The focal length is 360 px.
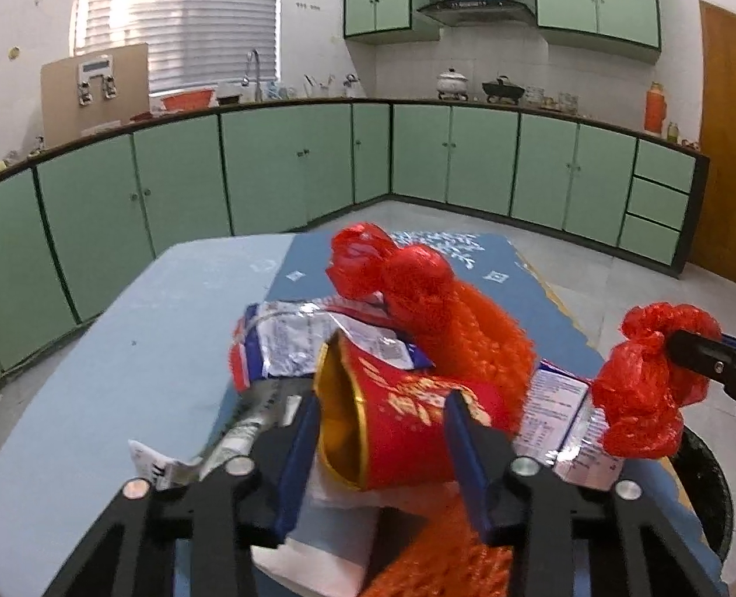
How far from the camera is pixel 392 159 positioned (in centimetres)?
254.8

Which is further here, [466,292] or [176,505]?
[466,292]

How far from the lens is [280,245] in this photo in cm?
50.9

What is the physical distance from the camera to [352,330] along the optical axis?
0.210 meters

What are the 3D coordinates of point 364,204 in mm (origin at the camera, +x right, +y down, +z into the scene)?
(-30, -666, 2476)

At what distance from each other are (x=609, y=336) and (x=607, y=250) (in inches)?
39.07

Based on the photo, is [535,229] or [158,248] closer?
[158,248]

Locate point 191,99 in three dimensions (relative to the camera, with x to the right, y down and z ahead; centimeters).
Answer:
(-81.2, -91.5, 131.1)

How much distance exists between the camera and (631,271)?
1.627 m

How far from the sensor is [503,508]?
2.47 inches

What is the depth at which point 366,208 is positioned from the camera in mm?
2483

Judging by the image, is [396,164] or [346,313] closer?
[346,313]

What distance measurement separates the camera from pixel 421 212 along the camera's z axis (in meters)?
2.391

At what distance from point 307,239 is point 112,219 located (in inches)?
46.46

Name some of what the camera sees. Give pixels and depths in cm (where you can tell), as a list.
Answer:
- orange foam fruit net (475, 334)
- red paper cup (405, 427): 11.8 cm
- crumpled silver snack wrapper (294, 339): 20.1 cm

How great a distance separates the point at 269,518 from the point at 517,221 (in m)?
2.379

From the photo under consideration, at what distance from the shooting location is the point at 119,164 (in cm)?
111.8

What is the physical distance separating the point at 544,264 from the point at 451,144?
3.520 ft
